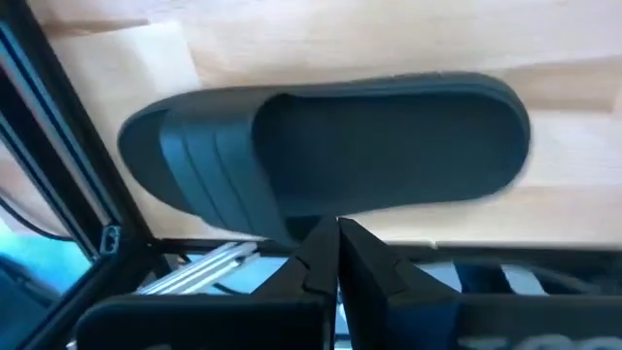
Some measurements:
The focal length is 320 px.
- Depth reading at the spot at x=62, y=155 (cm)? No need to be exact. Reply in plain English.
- The depth of the spot at x=62, y=155 is 26 cm.
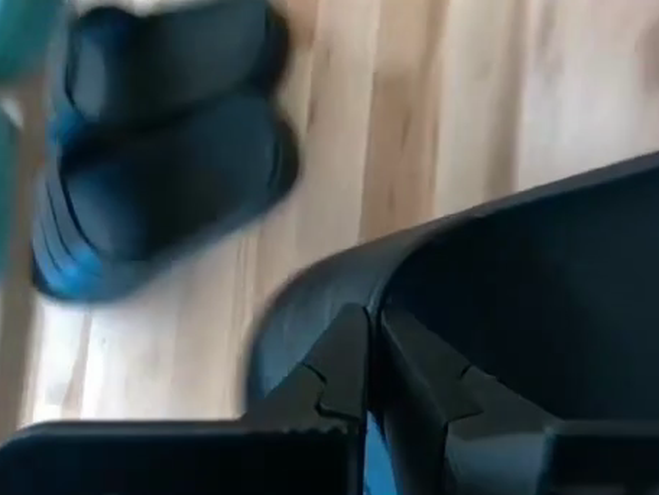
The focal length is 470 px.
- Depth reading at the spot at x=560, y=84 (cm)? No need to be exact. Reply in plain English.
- The depth of the spot at x=560, y=84 is 24 cm.
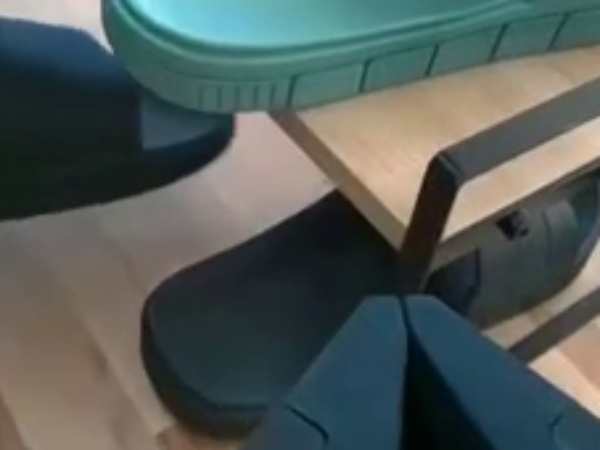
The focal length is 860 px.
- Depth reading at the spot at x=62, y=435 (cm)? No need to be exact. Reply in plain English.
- The depth of the spot at x=62, y=435 is 36 cm.
